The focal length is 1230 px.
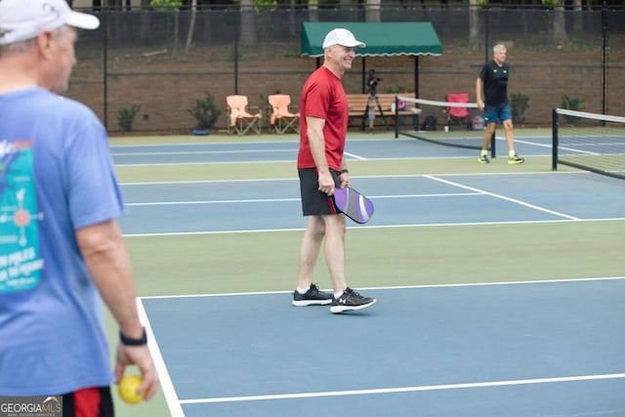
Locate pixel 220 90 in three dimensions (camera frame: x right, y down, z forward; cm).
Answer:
(-214, -274, 2852)

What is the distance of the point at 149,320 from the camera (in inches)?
314

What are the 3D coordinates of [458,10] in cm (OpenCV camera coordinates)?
(356, -483, 2997)

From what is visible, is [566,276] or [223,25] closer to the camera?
[566,276]

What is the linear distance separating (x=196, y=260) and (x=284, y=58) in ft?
62.0

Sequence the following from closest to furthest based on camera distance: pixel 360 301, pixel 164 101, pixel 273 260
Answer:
pixel 360 301 < pixel 273 260 < pixel 164 101

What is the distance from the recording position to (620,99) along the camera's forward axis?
99.6 ft

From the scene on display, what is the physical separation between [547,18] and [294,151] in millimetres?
10711

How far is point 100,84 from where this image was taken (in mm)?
27875

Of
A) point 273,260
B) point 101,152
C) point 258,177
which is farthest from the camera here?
point 258,177

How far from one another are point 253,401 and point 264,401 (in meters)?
0.05

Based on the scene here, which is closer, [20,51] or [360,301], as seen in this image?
[20,51]

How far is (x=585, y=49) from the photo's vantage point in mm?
30328

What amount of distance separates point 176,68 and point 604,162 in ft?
39.8

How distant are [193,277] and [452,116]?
19.3 metres

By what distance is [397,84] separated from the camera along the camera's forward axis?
29266 millimetres

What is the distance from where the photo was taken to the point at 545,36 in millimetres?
30500

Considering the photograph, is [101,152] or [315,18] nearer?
[101,152]

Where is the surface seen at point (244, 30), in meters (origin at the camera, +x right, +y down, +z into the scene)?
(-1.61, -4.22, 29.17)

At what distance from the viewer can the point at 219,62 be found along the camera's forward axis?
2873cm

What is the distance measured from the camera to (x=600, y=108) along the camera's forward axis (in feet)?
98.5

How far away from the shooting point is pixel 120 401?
6125mm

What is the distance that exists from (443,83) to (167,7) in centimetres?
894
